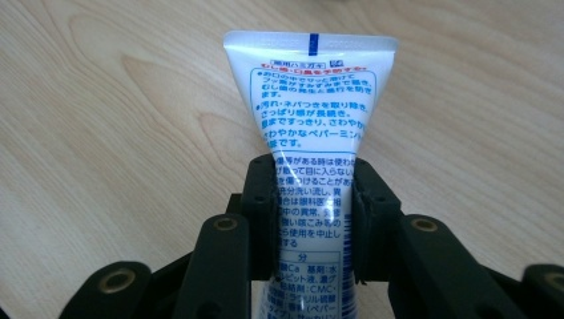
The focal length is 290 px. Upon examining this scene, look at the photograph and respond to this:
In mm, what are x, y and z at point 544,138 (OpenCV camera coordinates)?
(125, -10, 136)

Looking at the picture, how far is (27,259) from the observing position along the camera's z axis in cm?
14.1

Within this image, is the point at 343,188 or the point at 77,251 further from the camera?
the point at 77,251

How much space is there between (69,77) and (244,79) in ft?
0.408

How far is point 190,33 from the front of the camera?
158 mm

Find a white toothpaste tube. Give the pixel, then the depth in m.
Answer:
(310, 100), 0.087 m

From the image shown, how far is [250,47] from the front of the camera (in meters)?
0.094

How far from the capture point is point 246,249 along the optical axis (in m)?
0.061

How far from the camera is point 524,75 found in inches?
5.59

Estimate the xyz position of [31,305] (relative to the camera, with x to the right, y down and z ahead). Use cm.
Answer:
(-11.9, 6.9, 13.7)

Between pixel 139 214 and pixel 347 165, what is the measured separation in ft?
0.359

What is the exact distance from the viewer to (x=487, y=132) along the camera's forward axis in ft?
0.453

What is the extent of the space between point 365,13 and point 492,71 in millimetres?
70

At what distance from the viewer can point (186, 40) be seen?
157 millimetres

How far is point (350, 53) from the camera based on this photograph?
90 millimetres

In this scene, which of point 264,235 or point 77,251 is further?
point 77,251

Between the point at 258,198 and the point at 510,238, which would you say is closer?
the point at 258,198

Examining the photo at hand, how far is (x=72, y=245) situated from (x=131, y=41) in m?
0.111
